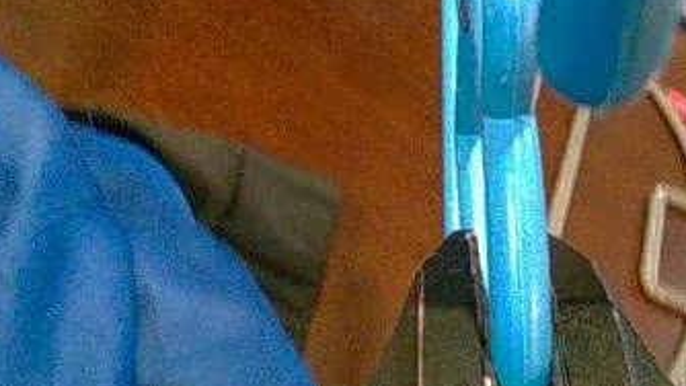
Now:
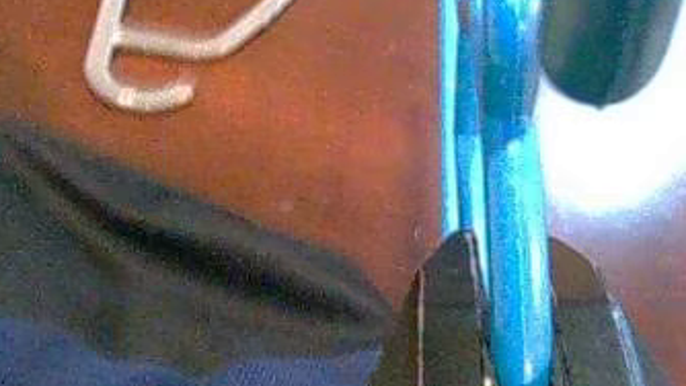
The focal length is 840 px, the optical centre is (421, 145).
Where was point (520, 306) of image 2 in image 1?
moved
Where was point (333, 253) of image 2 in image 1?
out of view
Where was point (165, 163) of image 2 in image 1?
out of view
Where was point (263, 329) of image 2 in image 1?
out of view
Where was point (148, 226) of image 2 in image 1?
out of view
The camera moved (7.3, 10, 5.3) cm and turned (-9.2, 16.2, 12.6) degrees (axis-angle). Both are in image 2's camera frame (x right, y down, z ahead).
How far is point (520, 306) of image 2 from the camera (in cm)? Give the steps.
Same point in image 1: it moved, so can't triangulate
Estimated depth ~ 7.6 cm
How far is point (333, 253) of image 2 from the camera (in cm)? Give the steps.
Same point in image 1: out of view, so can't triangulate
Estimated depth ~ 27.6 cm
